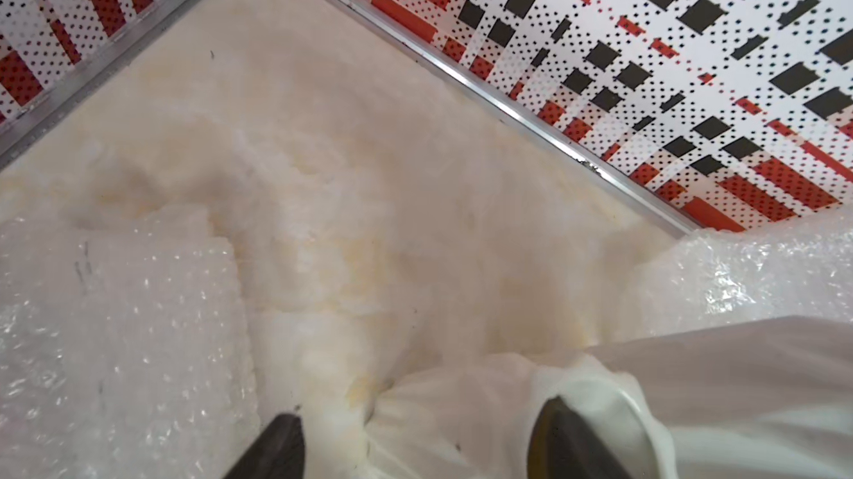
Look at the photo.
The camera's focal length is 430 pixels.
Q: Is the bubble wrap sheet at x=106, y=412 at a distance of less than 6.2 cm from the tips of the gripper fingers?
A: no
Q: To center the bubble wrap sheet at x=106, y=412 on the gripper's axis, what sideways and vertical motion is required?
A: 11.4 cm left; 4.9 cm down
